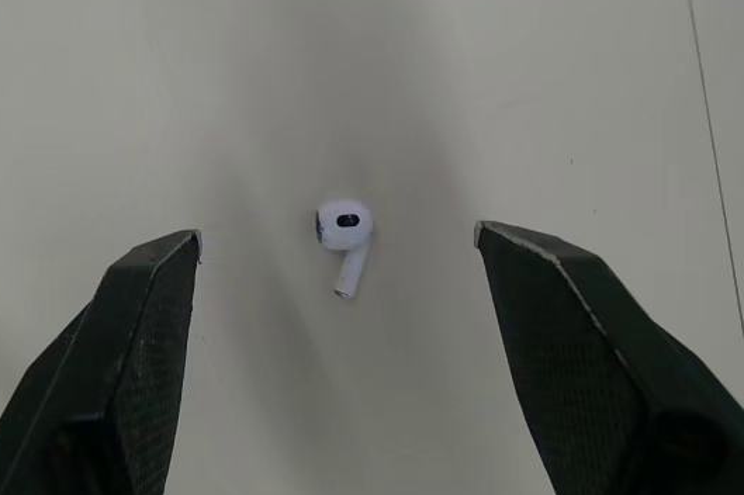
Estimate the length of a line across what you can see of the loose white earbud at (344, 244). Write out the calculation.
Actual size ≈ 2.9 cm
Edge pixels: (344, 198), (344, 297)
Size in the image = 297 - 198 = 99 px
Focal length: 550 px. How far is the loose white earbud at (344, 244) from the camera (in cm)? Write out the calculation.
Distance from the camera = focal length * actual size / size in the image = 550 * 2.9 / 99 = 16.1 cm
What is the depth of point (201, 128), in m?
0.147
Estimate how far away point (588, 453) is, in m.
0.066
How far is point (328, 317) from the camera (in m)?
0.159
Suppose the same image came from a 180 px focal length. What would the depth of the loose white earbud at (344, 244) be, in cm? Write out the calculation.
Distance from the camera = focal length * actual size / size in the image = 180 * 2.9 / 99 = 5.3 cm
